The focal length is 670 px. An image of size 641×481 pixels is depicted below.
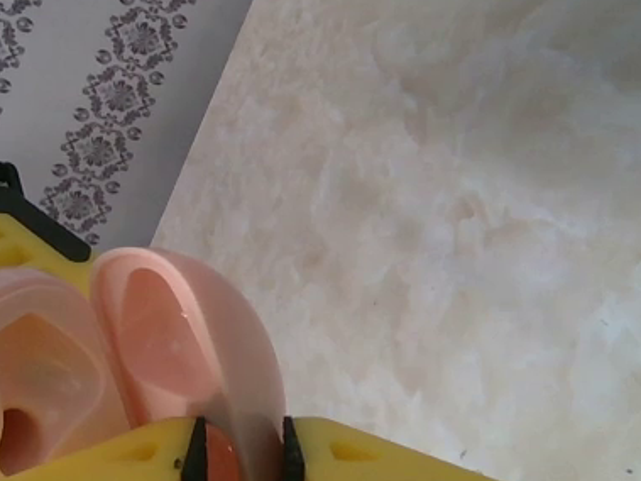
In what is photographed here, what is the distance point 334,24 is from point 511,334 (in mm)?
267

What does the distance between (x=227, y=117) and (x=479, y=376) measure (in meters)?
0.36

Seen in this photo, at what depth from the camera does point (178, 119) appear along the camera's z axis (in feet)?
2.17

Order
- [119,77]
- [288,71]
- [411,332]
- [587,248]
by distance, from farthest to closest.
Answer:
[119,77]
[288,71]
[411,332]
[587,248]

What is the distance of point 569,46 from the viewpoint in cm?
28.3

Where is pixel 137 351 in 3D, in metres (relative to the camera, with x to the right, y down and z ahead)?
(-0.027, 0.016, 0.095)

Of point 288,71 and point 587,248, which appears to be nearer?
point 587,248

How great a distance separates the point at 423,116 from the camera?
349mm

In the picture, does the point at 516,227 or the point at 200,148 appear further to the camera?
the point at 200,148

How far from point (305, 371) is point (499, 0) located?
0.705 ft

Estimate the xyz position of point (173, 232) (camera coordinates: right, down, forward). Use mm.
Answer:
(-134, -7, 597)

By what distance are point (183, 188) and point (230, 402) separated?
535 millimetres

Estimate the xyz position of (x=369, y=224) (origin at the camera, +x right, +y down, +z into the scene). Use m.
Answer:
(0.025, -0.009, 0.360)

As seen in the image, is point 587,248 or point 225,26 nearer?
point 587,248

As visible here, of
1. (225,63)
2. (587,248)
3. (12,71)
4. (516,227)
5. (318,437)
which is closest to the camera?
(318,437)

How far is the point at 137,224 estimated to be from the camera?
0.68m

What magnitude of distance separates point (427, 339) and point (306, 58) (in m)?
0.25

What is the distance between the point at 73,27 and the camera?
1.918ft

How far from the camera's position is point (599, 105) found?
0.864 ft

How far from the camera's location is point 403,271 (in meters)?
0.33

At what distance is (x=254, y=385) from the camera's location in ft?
0.29

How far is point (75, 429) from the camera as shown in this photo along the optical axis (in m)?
0.09

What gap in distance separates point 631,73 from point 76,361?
0.772 ft
